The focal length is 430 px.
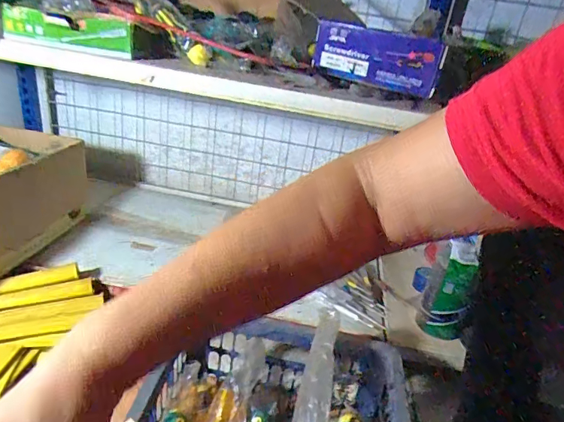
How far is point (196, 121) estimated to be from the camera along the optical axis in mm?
1040

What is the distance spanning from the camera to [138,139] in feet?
3.472

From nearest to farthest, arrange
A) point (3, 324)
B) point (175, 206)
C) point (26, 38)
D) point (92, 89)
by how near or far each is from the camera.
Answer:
point (26, 38) → point (3, 324) → point (92, 89) → point (175, 206)

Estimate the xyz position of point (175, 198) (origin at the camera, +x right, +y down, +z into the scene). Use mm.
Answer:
(-266, -31, 1081)

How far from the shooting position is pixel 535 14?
84.7cm

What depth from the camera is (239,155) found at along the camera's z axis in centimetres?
109.8

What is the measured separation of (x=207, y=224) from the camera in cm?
99.4

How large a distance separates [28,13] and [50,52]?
0.052m

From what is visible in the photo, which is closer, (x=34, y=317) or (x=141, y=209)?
(x=34, y=317)

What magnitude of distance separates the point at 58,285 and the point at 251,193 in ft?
1.690

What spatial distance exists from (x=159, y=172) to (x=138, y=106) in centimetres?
17.4

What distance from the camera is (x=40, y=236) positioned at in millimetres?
743

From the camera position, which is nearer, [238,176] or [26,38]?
[26,38]

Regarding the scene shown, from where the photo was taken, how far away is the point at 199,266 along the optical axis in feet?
0.883

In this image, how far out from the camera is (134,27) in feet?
1.955

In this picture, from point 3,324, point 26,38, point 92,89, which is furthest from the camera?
point 92,89

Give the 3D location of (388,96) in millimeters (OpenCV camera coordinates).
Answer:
(145, -156, 589)

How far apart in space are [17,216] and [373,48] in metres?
0.606

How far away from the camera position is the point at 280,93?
598 mm

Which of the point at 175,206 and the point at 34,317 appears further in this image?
the point at 175,206

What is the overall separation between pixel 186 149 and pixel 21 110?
369 mm

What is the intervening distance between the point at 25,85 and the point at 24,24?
400 millimetres

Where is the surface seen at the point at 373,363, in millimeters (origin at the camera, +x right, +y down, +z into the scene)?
(127, 212, 598)
